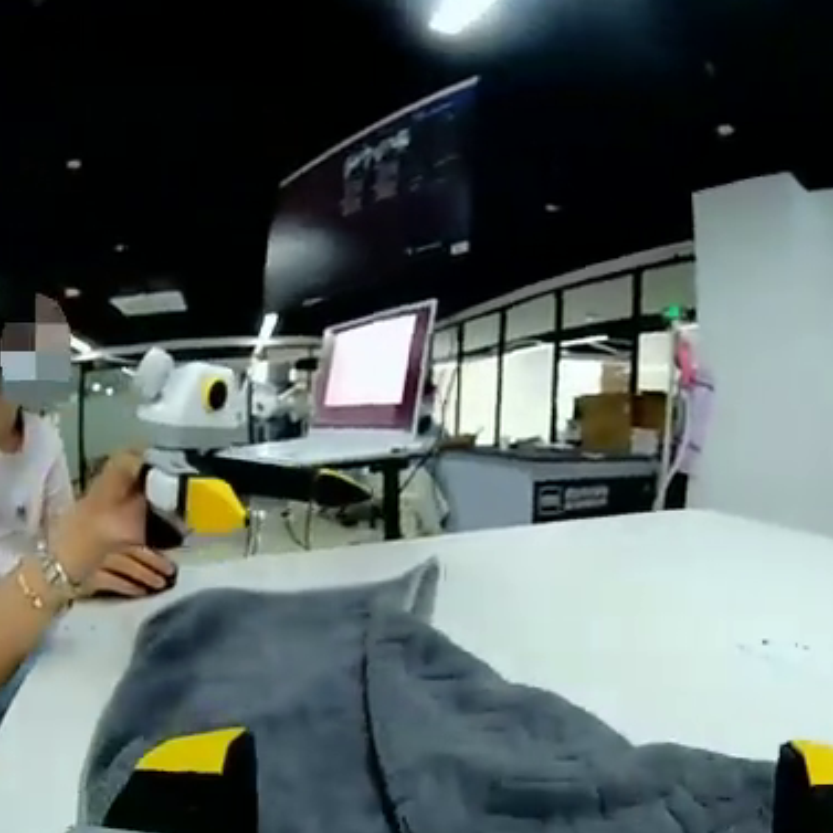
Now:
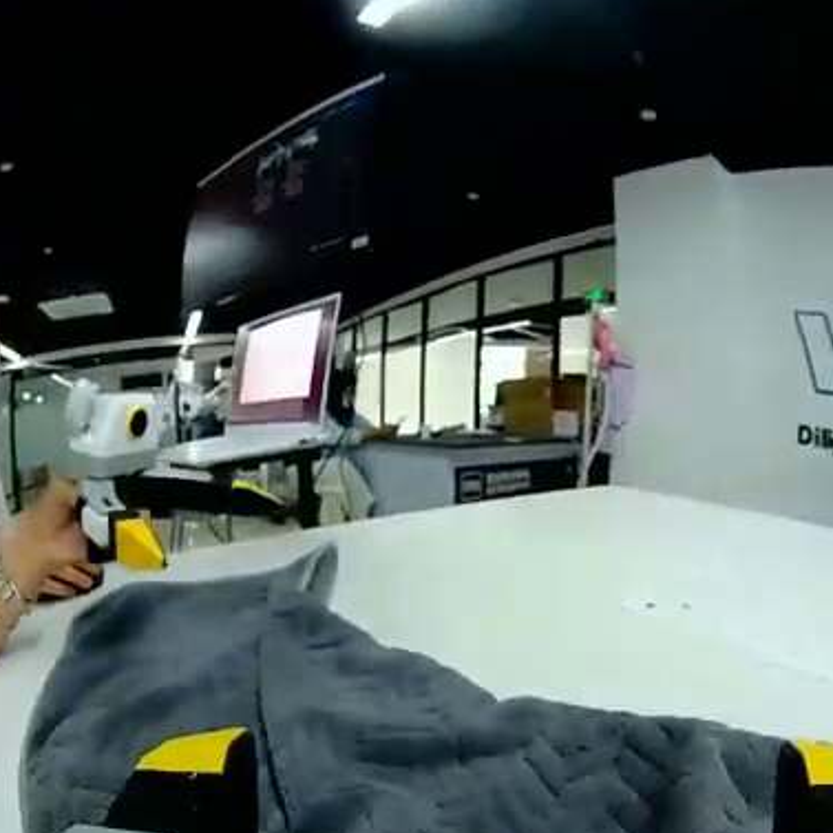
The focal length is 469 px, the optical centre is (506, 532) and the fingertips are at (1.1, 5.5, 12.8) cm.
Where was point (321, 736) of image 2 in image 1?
[450, 785]
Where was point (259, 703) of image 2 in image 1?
[372, 742]
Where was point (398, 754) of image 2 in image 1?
[533, 805]
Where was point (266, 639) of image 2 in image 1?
[373, 665]
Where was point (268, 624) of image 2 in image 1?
[375, 647]
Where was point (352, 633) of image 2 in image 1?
[470, 663]
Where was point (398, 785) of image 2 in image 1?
out of view
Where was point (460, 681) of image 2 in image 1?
[596, 724]
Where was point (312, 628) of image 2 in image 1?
[427, 657]
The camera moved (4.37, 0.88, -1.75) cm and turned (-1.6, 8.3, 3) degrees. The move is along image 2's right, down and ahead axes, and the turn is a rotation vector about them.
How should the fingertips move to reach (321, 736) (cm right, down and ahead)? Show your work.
Match in image 1: (450, 785)
Lens distortion: too large to triangulate
Estimated depth ≈ 19.7 cm
Right of the camera ≈ -8.9 cm
Down from the camera ≈ 9.8 cm
Offset = (right, down, depth) - fingertips = (-8.9, 9.8, 19.7) - (1.1, 5.5, 12.8) = (-10.0, 4.3, 6.9) cm
Between the fingers? no
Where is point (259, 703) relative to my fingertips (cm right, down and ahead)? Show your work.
Match in image 1: (372, 742)
Lens distortion: too large to triangulate
Estimated depth ≈ 23.0 cm
Right of the camera ≈ -14.2 cm
Down from the camera ≈ 9.9 cm
Offset = (right, down, depth) - fingertips = (-14.2, 9.9, 23.0) - (1.1, 5.5, 12.8) = (-15.3, 4.4, 10.2) cm
Between the fingers? no
